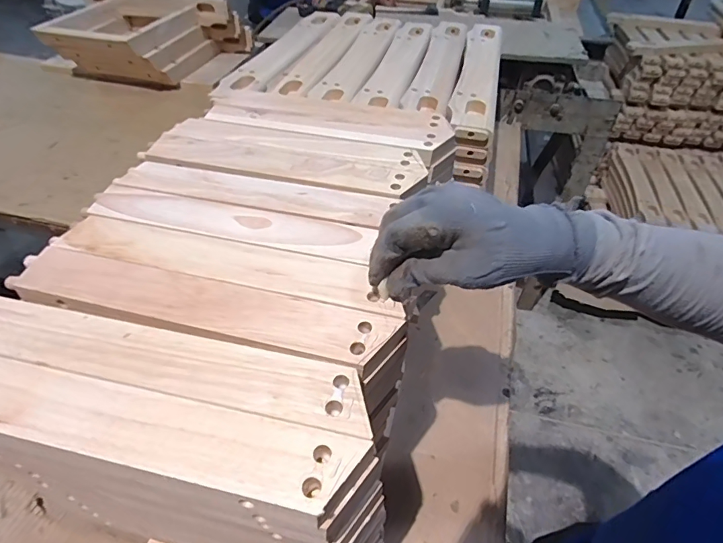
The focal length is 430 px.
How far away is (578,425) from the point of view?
1.342m

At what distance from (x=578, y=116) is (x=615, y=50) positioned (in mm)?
900

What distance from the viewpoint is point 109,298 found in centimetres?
31.6

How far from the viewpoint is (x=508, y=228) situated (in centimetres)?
27.1

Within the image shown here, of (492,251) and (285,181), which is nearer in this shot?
(492,251)

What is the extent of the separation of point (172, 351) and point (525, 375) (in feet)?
4.648

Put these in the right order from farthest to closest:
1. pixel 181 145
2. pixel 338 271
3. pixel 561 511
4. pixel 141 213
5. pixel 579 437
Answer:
pixel 579 437 → pixel 561 511 → pixel 181 145 → pixel 141 213 → pixel 338 271

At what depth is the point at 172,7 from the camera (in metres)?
1.264

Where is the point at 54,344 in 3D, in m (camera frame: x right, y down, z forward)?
(-0.203, 0.048, 0.286)

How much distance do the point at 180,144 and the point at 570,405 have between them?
4.543ft

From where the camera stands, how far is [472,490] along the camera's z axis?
479mm

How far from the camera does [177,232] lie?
1.195 feet

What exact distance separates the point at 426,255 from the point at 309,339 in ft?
0.317

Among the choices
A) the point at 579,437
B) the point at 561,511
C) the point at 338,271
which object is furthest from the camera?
the point at 579,437

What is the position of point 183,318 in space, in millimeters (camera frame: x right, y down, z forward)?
(-124, 33, 303)

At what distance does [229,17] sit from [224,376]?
125.2cm

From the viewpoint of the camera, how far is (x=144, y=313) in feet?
1.004

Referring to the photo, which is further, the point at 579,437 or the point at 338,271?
the point at 579,437

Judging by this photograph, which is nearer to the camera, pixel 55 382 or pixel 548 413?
pixel 55 382

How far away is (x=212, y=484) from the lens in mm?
228

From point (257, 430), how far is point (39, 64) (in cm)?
152.0

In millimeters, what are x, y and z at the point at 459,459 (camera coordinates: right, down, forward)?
(114, 218, 504)

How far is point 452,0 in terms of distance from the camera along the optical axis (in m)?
1.630
